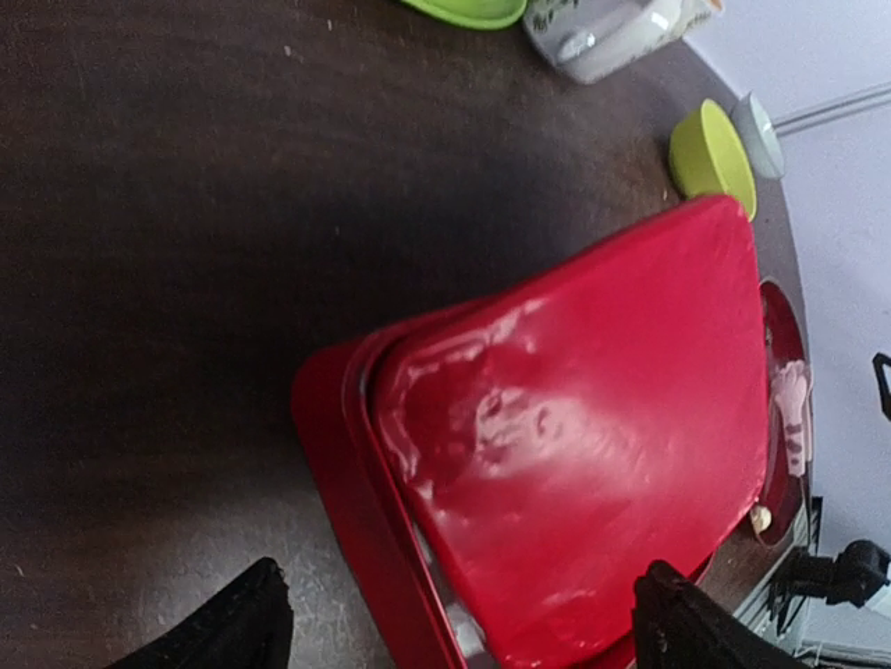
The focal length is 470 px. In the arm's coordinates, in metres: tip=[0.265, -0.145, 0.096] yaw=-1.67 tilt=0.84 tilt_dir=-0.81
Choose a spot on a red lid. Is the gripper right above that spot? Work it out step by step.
Red lid: at (574, 428)
Spot straight below the gripper: (366, 544)
Error right in the image ≈ 0.057 m
Error up in the image ≈ 0.036 m
Image right, in the arm's axes = (cos(yaw), sin(yaw)) = (cos(-1.67), sin(-1.67)) = (-0.099, -0.995)
Image up, in the arm's axes = (-sin(yaw), cos(yaw)) = (0.995, -0.099)
Move = error right × image right + error up × image up = 0.057 × (-0.099, -0.995) + 0.036 × (0.995, -0.099) = (0.030, -0.060) m
Goal = tip + move = (0.265, -0.145) + (0.030, -0.060) = (0.295, -0.205) m
Distance to move = √(0.030² + (-0.060)²) = 0.067 m
Lined up (within 0.02 m)? 0.067 ≥ 0.02, so no
